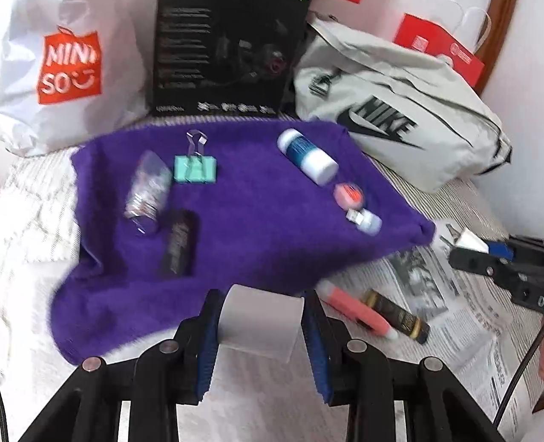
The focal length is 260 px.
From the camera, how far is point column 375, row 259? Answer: 25.8 cm
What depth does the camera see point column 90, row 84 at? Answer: 21.4 cm
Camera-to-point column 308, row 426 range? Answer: 14.0 cm
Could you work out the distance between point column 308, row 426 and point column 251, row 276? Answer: 11.9 cm
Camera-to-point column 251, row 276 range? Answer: 18.2 cm
